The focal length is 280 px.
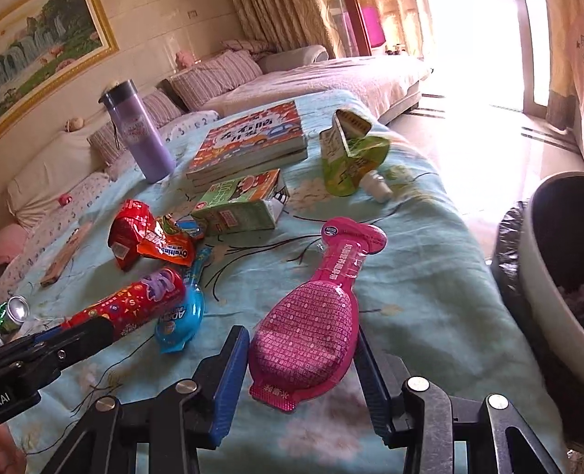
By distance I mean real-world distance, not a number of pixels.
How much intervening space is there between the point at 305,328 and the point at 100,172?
2.077 m

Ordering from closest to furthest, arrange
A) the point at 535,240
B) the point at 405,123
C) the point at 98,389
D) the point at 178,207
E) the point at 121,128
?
the point at 535,240
the point at 98,389
the point at 178,207
the point at 121,128
the point at 405,123

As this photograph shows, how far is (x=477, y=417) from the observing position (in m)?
0.055

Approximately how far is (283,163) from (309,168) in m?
0.046

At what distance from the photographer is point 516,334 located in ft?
0.348

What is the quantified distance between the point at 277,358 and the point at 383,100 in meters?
1.468

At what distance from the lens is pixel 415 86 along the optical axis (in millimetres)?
1536

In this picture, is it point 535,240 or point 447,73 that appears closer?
point 535,240

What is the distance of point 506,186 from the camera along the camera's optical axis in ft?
2.973

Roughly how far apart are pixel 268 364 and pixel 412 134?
1.593 metres

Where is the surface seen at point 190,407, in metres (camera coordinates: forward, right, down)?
(0.067, -0.030, 0.048)

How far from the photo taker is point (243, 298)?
0.653 feet

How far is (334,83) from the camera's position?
3.802 feet

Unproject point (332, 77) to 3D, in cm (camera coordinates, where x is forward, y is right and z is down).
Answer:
(123.0, 19.5, -78.7)

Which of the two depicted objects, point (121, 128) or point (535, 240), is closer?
point (535, 240)

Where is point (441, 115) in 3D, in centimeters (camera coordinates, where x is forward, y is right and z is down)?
(154.2, 96.0, -81.1)

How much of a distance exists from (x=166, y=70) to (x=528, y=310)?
2742 mm

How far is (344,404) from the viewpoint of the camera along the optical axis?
0.395ft

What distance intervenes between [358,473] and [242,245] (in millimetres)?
199

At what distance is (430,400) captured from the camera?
62 mm

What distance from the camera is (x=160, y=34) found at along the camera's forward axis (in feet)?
6.025

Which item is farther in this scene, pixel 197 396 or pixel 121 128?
pixel 121 128

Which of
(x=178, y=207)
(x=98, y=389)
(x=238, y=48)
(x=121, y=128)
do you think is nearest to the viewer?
(x=98, y=389)
